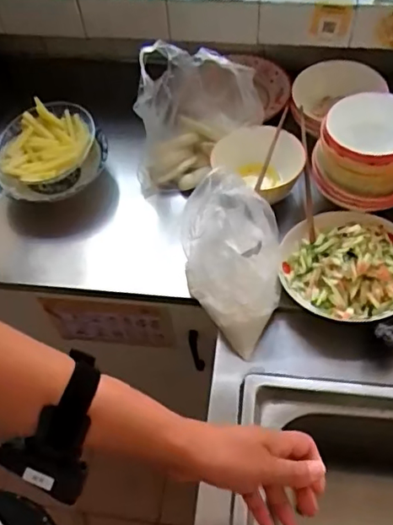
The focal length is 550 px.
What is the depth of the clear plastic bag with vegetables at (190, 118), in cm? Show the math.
Opposite edges: (160, 40), (160, 192)
Physical size ~ 24.1 cm
Size in the image = 192 - 40 = 152 px
Depth = focal length * physical size / size in the image = 550 * 24.1 / 152 = 87.2 cm
